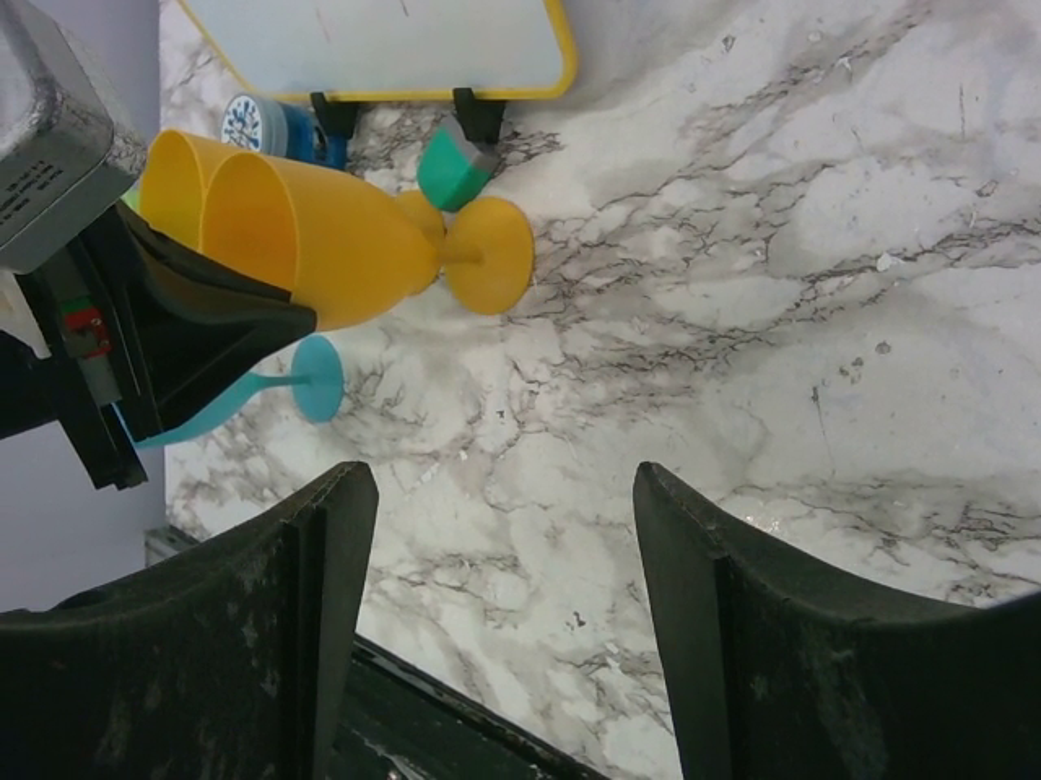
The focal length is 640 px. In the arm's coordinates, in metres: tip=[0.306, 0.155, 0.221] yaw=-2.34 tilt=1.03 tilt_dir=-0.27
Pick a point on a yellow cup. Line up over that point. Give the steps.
Yellow cup: at (304, 228)
Going straight down, the gripper lands at: (780, 423)
Gap right in the picture: about -0.139 m
Gap up in the picture: about 0.088 m
Picture right, in the arm's axes = (cos(yaw), sin(yaw)) = (cos(-2.34), sin(-2.34)) = (-0.696, -0.718)
Picture up, in the arm's axes = (-sin(yaw), cos(yaw)) = (0.718, -0.696)
Move = gap right * picture right + gap up * picture up = -0.139 * (-0.696, -0.718) + 0.088 * (0.718, -0.696) = (0.160, 0.039) m
Target = tip + move = (0.306, 0.155) + (0.160, 0.039) = (0.466, 0.194) m
Length of the move = sqrt(0.160^2 + 0.039^2) = 0.165 m
Lined up before moving (within 0.02 m)? 0.165 >= 0.02, so no
